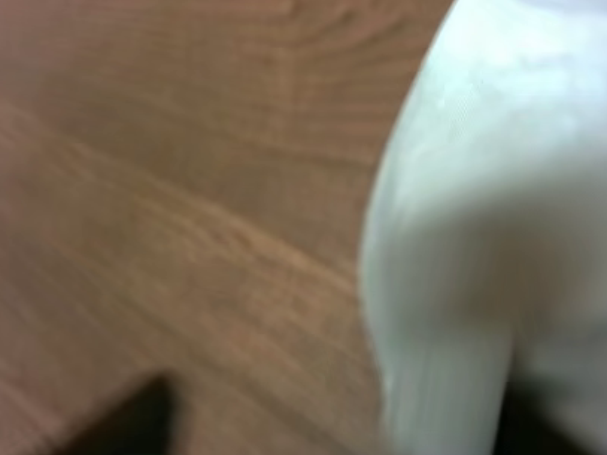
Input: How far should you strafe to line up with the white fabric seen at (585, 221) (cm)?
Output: 10.1 cm to the right
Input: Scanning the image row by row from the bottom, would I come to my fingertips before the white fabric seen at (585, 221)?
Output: Yes
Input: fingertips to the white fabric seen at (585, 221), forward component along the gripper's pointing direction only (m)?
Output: Approximately 0.097 m
